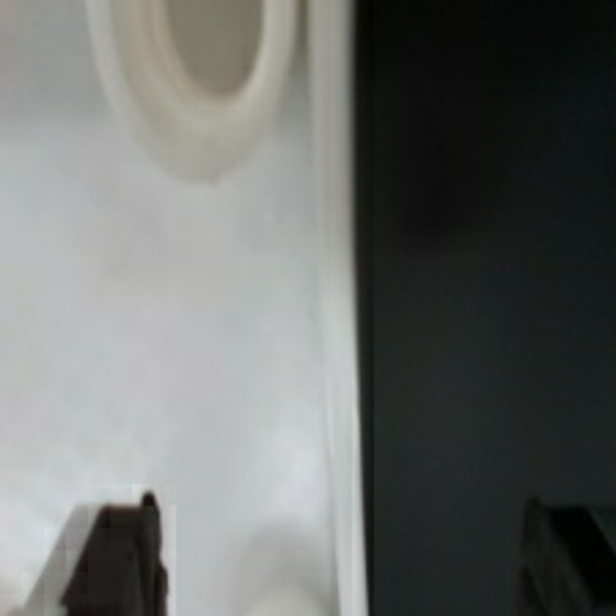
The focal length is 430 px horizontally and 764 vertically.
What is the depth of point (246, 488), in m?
0.14
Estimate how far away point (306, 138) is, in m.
0.12
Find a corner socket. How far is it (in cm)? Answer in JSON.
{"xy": [199, 70], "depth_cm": 11.3}
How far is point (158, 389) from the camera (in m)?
0.13
